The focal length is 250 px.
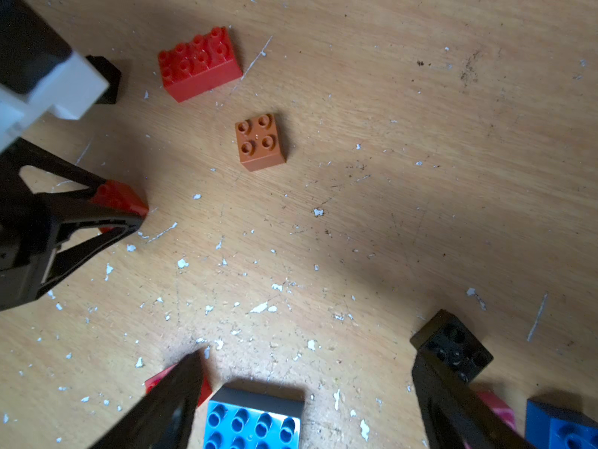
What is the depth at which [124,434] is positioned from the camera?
62 mm

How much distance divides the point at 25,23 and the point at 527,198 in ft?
0.936

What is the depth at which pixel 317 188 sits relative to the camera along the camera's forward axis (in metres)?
0.198

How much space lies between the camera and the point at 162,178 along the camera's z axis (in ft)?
0.719

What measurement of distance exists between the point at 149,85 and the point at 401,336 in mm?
293

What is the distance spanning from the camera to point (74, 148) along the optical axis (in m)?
0.237

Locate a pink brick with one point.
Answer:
(496, 408)

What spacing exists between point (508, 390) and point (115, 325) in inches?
11.44

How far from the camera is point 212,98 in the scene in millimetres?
222

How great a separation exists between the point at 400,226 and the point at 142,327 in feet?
0.708

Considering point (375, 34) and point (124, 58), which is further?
point (124, 58)

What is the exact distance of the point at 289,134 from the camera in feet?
0.679

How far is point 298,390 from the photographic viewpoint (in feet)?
0.593

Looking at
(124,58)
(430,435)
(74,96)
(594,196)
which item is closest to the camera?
(430,435)

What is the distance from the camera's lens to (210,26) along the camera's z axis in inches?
9.15

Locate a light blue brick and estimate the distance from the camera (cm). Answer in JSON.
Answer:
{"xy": [253, 422], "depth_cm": 16.4}

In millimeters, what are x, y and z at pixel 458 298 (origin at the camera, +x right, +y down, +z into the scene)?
(110, 48, 173)

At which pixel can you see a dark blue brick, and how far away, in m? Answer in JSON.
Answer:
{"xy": [566, 427], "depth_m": 0.140}

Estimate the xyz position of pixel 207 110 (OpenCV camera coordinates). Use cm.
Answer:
(-8.0, -9.4, 22.1)

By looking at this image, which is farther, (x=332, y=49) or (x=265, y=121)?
(x=332, y=49)
